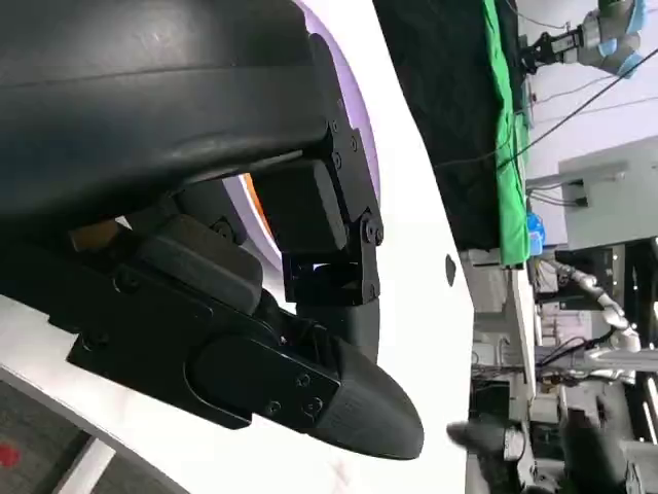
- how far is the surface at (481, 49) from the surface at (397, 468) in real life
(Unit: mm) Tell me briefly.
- Best guess: 696 mm.
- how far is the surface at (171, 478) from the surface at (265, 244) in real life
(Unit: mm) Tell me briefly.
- Best guess: 108 mm.
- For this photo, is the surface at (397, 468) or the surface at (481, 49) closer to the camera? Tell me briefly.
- The nearer one is the surface at (397, 468).
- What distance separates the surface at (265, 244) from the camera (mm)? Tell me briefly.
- About 177 mm from the camera.
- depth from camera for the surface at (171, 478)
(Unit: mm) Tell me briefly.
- The camera is 171 mm from the surface at (171, 478).
